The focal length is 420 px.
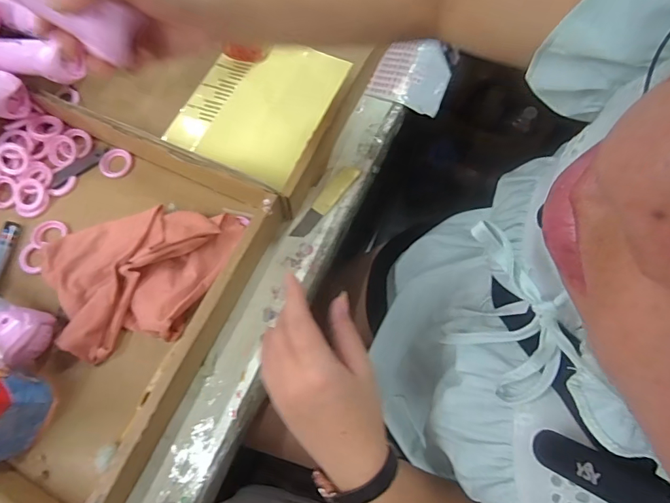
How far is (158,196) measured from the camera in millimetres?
464

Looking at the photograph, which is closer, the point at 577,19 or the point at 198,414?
the point at 577,19

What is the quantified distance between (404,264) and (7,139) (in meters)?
0.500

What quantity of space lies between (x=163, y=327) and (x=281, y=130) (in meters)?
0.268

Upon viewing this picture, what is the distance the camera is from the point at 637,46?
20.8 cm

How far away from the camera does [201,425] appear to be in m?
0.388

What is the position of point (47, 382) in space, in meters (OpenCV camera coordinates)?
(-0.284, 0.129, 0.393)

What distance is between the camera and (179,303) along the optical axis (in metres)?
0.393

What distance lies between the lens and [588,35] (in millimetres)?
218

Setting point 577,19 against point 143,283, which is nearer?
point 577,19

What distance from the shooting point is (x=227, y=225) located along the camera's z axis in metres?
0.442

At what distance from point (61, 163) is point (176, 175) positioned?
0.146m

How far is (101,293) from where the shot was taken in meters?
0.407

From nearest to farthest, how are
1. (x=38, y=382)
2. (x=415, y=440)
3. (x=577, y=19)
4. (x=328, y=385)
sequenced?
(x=577, y=19), (x=328, y=385), (x=38, y=382), (x=415, y=440)

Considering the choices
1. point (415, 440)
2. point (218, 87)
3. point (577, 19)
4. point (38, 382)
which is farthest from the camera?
point (218, 87)

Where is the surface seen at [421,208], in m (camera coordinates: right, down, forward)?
(0.245, -0.124, 1.236)

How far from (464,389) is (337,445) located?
0.324 feet

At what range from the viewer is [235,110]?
19.81 inches

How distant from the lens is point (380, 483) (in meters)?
0.290

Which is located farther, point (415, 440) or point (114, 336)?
point (415, 440)

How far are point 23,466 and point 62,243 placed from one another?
216mm

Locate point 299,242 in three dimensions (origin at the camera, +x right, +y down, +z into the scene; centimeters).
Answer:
(-3.8, -1.0, 45.3)

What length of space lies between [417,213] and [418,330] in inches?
33.41
